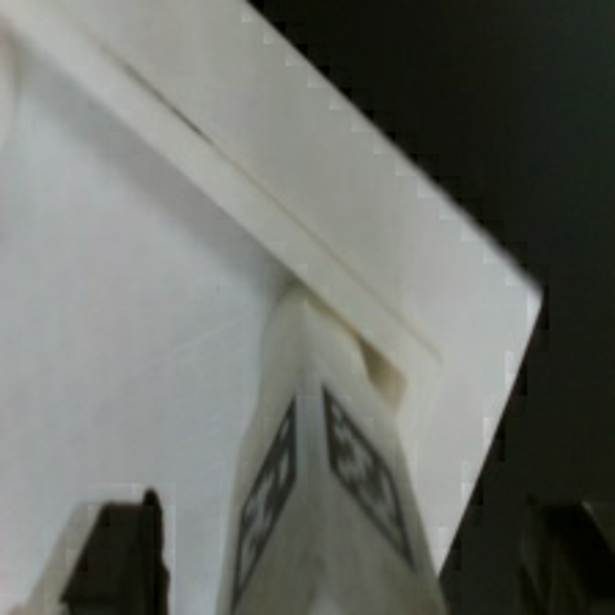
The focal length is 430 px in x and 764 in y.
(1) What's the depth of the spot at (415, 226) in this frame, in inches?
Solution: Roughly 4.4 in
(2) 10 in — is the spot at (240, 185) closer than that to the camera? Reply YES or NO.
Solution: YES
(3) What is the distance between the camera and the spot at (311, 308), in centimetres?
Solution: Roughly 12.1 cm
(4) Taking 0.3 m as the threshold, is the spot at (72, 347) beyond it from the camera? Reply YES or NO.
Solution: NO
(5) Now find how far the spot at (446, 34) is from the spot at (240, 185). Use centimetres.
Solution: Roughly 6.9 cm
